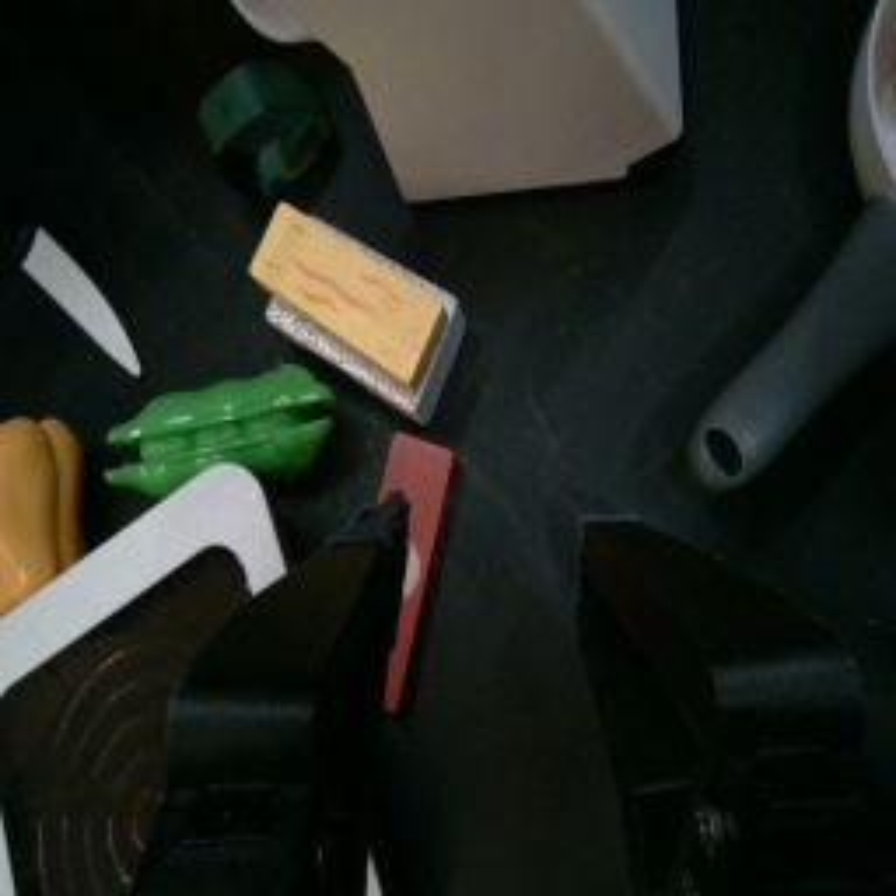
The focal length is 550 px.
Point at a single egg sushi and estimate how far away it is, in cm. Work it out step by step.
Location: (355, 295)
Opposite edges: (253, 255), (451, 368)
Size in pixels = sqrt((451 - 253)**2 + (368 - 255)**2) = 228 px
Physical size ~ 8.2 cm
Distance from the camera = focal length * physical size / size in pixels = 550 * 8.2 / 228 = 19.8 cm
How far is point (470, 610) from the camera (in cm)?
20.1
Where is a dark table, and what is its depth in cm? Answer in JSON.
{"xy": [631, 351], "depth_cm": 20.5}
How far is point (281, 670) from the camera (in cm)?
7.4
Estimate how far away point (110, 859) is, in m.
0.18
